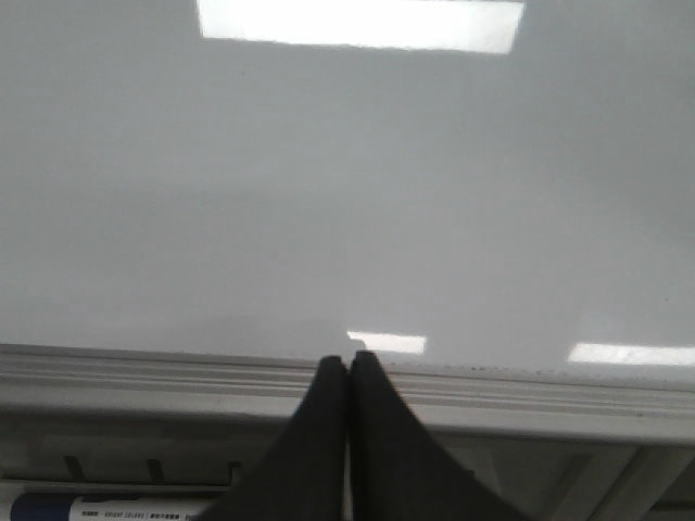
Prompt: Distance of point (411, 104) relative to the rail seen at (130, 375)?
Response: 128 millimeters

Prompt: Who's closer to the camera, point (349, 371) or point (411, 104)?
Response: point (349, 371)

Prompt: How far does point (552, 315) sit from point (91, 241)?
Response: 159 millimeters

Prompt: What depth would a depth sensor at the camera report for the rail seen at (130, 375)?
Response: 169 millimeters

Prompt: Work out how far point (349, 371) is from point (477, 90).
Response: 123 millimeters

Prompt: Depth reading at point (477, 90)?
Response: 187 millimeters

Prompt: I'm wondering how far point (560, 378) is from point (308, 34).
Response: 145 millimeters

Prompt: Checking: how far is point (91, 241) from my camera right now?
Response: 176 millimeters

